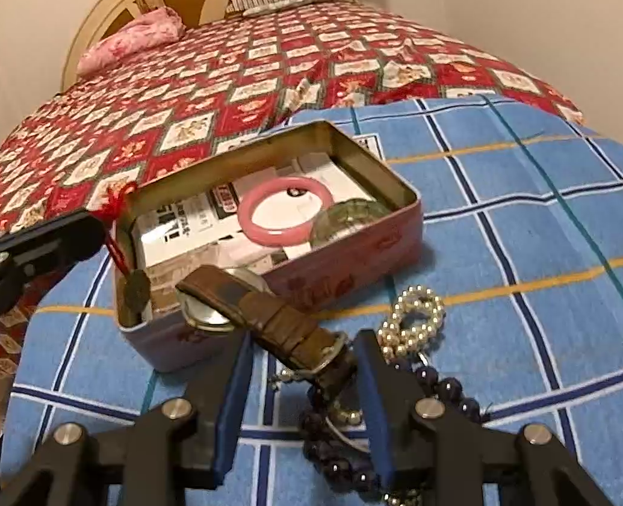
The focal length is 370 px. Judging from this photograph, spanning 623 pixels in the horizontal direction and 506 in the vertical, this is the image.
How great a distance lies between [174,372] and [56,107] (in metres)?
1.534

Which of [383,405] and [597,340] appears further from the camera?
[597,340]

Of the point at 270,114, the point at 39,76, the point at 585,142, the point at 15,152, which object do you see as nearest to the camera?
the point at 585,142

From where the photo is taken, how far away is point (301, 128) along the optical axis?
31.0cm

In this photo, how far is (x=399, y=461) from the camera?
6.3 centimetres

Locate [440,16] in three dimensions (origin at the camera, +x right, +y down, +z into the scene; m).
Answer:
(0.868, -1.554, 1.966)

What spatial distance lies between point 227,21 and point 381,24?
48.22 inches

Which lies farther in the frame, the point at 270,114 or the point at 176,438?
the point at 270,114

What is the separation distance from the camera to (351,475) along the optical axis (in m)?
0.141

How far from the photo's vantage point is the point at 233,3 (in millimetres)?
1504

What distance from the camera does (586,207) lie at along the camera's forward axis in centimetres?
22.9

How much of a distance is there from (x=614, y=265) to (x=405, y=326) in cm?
15.8

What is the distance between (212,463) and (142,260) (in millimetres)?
250

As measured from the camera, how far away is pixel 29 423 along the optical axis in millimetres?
179

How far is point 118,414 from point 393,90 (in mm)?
469

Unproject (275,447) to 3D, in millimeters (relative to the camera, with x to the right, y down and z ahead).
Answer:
(-18, 99, 169)

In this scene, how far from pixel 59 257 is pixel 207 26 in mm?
2117

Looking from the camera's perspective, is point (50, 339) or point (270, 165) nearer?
point (50, 339)

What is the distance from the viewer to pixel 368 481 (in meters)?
0.136

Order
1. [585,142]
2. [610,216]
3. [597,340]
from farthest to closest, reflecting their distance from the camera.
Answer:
[585,142] → [610,216] → [597,340]

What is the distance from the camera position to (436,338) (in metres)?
0.197

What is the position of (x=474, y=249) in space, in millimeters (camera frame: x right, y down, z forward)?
(111, -2, 235)

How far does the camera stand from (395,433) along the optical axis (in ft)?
0.227
